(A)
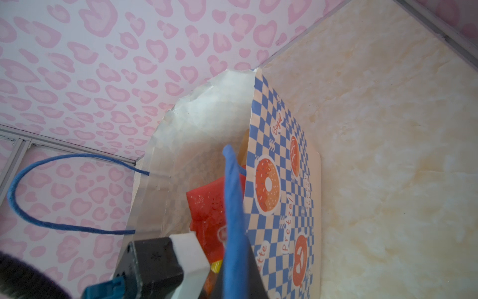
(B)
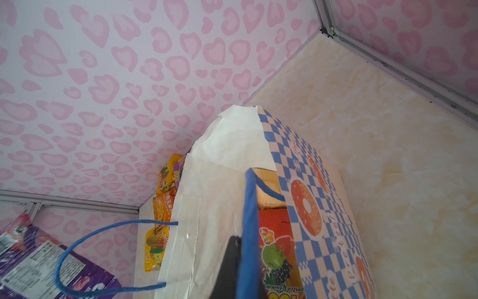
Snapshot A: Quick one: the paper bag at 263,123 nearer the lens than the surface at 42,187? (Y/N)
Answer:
Y.
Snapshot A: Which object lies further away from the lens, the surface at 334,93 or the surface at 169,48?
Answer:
The surface at 169,48.
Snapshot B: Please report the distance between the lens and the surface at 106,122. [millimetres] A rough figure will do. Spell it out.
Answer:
Five hundred seventy-two millimetres.
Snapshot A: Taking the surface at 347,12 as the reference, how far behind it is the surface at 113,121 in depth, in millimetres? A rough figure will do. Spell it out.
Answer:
Two hundred sixty-one millimetres.
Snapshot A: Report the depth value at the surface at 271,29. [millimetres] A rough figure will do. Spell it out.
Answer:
Four hundred eighty-eight millimetres.
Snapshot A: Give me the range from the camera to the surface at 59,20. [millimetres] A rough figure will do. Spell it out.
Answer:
Four hundred two millimetres.
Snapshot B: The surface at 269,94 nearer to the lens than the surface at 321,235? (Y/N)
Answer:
N.
